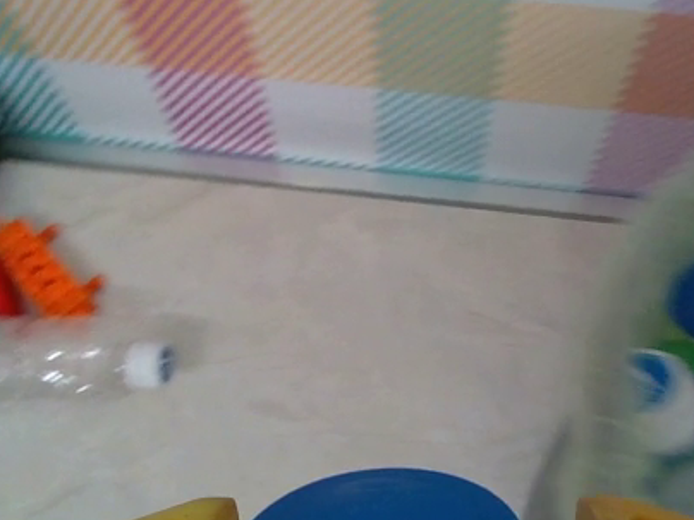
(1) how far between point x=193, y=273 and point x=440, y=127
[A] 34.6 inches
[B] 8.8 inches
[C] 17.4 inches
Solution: B
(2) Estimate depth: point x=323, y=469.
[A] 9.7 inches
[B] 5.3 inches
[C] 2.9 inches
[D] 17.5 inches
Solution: D
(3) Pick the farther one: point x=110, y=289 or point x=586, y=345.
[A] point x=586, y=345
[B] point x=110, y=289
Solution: B
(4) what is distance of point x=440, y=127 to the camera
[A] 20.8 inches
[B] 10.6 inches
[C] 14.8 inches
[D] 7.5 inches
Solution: A
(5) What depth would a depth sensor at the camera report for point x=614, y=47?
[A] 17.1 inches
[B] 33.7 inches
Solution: A
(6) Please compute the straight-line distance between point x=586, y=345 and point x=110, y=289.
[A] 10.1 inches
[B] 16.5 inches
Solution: B
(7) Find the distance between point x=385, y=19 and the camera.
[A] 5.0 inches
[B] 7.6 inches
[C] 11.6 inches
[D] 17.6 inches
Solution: D
